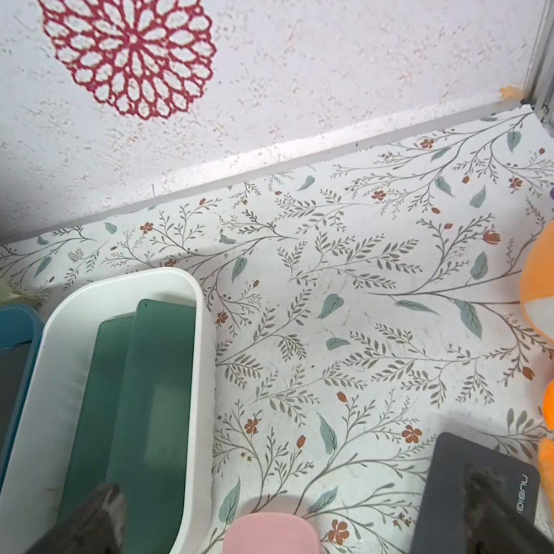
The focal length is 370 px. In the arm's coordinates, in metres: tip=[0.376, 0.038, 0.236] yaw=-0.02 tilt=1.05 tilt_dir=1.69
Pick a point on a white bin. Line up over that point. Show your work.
White bin: pixel (203, 372)
Going straight down, the gripper lands at: (362, 538)
Offset right in the picture ≈ -0.118 m
Offset up in the picture ≈ 0.109 m
Picture right, in the arm's axes = (cos(yaw), sin(yaw)) = (cos(-0.02), sin(-0.02)) = (1.000, -0.020)
Picture up, in the arm's axes = (-sin(yaw), cos(yaw)) = (0.020, 1.000)
Move = offset right · picture right + offset up · picture up = -0.118 · (1.000, -0.020) + 0.109 · (0.020, 1.000) = (-0.116, 0.111) m
New position = tip + move = (0.376, 0.038) + (-0.116, 0.111) = (0.260, 0.149) m
Length of the move = √((-0.116)² + 0.111²) = 0.161 m
Lined up before moving (within 0.02 m)? 0.161 ≥ 0.02, so no
